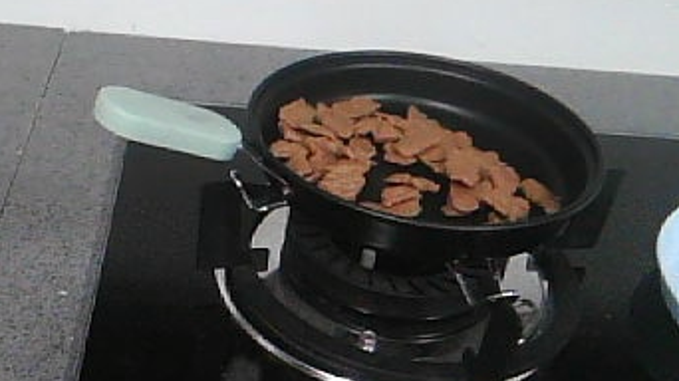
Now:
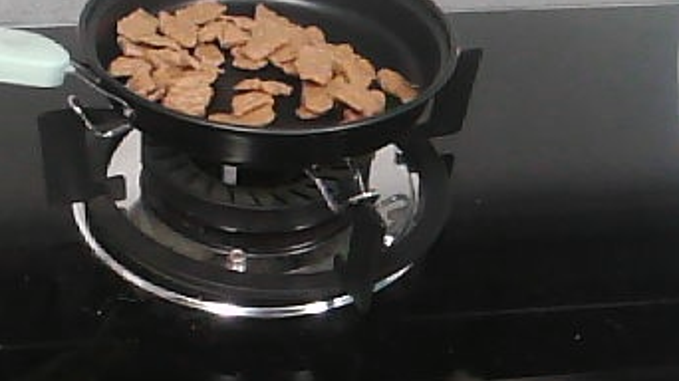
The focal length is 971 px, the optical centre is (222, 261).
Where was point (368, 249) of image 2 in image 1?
[501, 346]
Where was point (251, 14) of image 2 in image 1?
[403, 114]
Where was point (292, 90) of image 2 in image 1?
[440, 188]
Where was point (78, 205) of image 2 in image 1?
[220, 271]
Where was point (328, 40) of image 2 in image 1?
[476, 146]
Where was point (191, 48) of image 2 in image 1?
[346, 139]
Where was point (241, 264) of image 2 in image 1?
[371, 345]
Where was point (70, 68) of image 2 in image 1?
[240, 145]
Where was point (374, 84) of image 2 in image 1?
[518, 191]
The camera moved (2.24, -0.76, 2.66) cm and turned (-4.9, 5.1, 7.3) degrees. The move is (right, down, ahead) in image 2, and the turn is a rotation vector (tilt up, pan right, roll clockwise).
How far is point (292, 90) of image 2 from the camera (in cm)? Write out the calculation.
Same point in image 1: (440, 188)
Lens distortion: small
With the camera's turn undone = (440, 188) rotated by (4.9, -5.1, -7.3) degrees = (337, 84)
Parallax in x = 337 - 292 = 45 px
Pixels from centre = 337 - 222 = 115 px
Depth = (focal length * move right - pixels from centre * move ahead) / parallax = (971 * 2.24 - 115 * 2.66) / 45 = (2175.04 - 305.9) / 45 = 1869.14 / 45 = 41.5 cm
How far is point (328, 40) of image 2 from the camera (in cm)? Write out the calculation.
Same point in image 1: (476, 146)
Lens distortion: small
With the camera's turn undone = (476, 146) rotated by (4.9, -5.1, -7.3) degrees = (367, 38)
Parallax in x = 367 - 328 = 39 px
Pixels from centre = 367 - 222 = 145 px
Depth = (focal length * move right - pixels from centre * move ahead) / parallax = (971 * 2.24 - 145 * 2.66) / 39 = (2175.04 - 385.7) / 39 = 1789.34 / 39 = 45.9 cm
